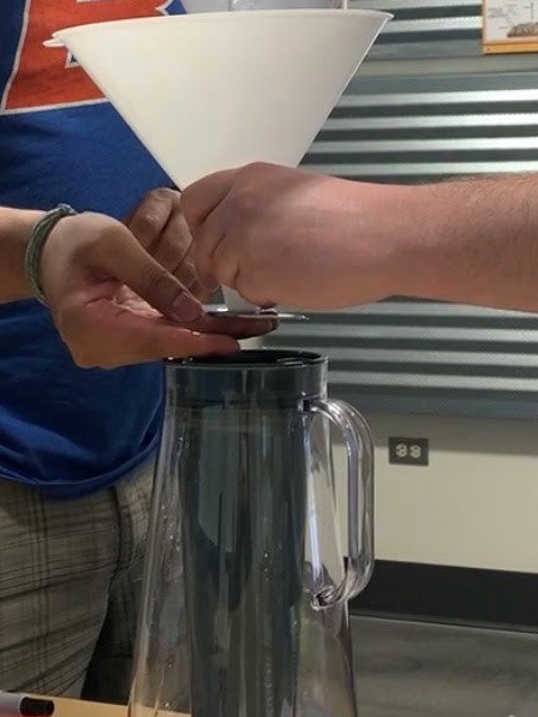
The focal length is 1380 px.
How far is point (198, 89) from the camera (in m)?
0.842
